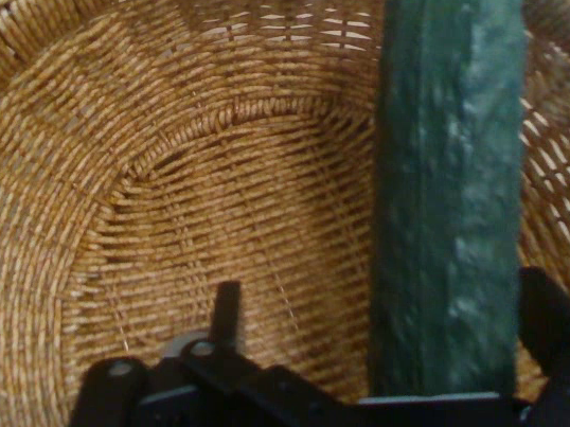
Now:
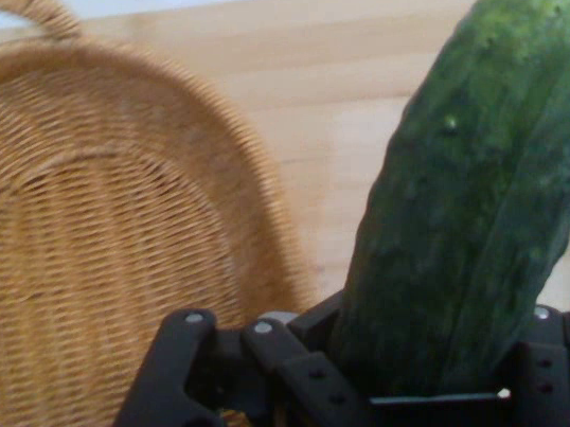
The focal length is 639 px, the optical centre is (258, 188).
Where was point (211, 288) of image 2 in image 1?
hidden
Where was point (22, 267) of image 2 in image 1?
[165, 289]
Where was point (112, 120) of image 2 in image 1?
[286, 57]
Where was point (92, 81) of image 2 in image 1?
out of view
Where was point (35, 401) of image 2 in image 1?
out of view
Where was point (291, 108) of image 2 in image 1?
hidden
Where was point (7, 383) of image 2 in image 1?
out of view
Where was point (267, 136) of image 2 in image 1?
hidden
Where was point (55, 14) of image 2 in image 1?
out of view
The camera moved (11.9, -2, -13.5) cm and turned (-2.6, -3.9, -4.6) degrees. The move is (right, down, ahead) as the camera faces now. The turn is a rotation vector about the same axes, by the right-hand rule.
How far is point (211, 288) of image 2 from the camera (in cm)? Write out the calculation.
Match in image 1: hidden, so can't triangulate
Estimated depth ~ 36.3 cm
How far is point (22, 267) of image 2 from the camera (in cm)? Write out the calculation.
Match in image 1: (165, 289)
Lens distortion: small
With the camera's turn undone = (165, 289) rotated by (2.6, 3.9, 4.6) degrees = (203, 253)
Shift in x = 203 - 22 = 181 px
Pixels from centre = 203 - 258 = -55 px
Depth = (focal length * move right - pixels from centre * move ahead) / shift = (639 * 11.9 - (-55) * (-13.5)) / 181 = (7604.1 - 742.5) / 181 = 6861.6 / 181 = 37.9 cm
